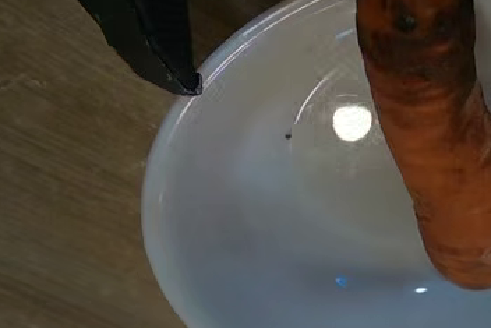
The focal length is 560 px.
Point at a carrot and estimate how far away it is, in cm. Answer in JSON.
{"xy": [440, 133], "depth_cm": 11.9}
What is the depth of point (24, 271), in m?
0.229
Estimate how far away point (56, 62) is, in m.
0.173
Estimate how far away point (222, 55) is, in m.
0.118
